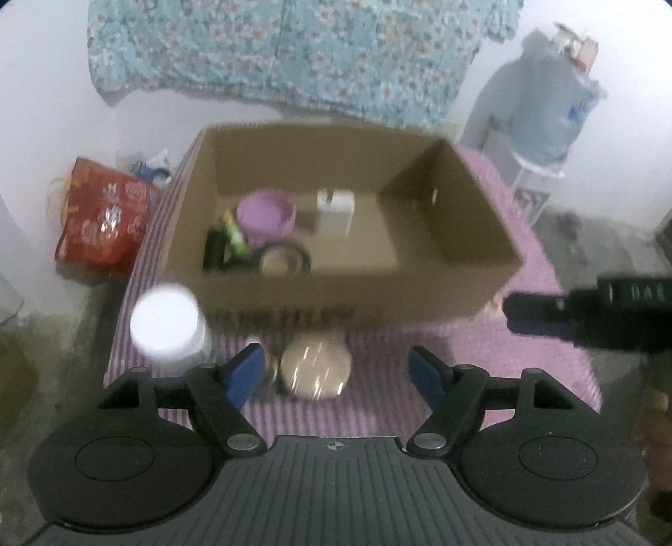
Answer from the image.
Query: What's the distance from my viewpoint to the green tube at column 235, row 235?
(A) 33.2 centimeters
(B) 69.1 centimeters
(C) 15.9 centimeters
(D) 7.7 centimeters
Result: A
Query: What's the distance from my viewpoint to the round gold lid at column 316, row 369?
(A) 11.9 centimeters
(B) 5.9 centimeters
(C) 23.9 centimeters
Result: C
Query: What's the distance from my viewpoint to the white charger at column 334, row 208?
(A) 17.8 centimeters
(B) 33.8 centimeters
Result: B
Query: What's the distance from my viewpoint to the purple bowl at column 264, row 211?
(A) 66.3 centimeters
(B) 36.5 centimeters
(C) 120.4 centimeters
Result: B
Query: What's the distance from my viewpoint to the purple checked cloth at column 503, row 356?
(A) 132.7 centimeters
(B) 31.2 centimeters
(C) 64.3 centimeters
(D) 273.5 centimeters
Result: B
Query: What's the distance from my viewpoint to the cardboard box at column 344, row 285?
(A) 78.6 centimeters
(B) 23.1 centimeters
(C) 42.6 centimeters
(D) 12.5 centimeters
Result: B
